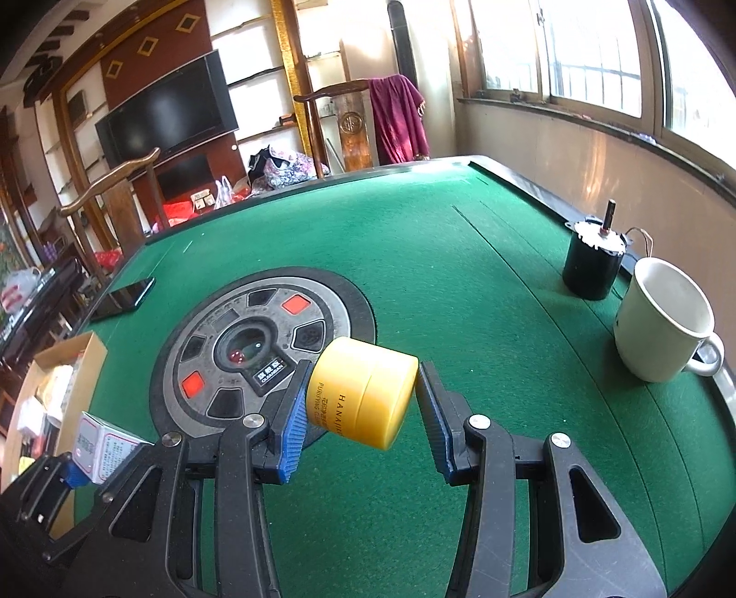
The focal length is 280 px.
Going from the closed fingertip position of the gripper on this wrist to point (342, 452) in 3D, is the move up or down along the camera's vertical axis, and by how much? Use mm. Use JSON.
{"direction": "down", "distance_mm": 56}

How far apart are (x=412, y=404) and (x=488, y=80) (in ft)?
6.707

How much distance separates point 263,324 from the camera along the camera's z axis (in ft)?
0.828

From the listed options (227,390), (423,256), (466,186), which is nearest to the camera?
(227,390)

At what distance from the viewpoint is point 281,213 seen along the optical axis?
46.4cm

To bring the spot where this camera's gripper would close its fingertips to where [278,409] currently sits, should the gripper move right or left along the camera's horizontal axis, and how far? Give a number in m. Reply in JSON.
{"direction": "left", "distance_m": 0.028}

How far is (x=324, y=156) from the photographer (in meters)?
1.837

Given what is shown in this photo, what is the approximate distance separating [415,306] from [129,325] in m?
0.377

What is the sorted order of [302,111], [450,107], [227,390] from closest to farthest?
[227,390], [450,107], [302,111]

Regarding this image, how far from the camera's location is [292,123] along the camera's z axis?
171.7 centimetres

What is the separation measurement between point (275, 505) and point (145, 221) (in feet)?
9.133

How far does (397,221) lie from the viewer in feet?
1.198

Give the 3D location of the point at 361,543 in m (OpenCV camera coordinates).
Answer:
(-0.001, 0.129, 0.110)

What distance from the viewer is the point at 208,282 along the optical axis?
0.337 m

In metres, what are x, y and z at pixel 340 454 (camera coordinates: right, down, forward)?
(-0.014, 0.093, 0.154)

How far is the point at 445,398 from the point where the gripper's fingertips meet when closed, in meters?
0.053

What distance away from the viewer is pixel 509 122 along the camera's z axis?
3.735 feet

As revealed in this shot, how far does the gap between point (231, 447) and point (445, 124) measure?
1949 millimetres

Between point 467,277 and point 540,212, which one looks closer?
point 467,277

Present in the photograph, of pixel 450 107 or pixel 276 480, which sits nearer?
pixel 276 480

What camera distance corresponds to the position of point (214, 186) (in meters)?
1.902

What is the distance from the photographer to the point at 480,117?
4.500 ft

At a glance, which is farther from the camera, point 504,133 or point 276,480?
point 504,133

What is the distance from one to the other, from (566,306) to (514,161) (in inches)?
55.43

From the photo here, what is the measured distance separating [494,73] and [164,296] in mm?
2045

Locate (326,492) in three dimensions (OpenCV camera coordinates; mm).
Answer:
(-21, 111, 136)

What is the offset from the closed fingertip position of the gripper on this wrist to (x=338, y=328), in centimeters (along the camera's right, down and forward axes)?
(-2.1, -1.3, 10.6)
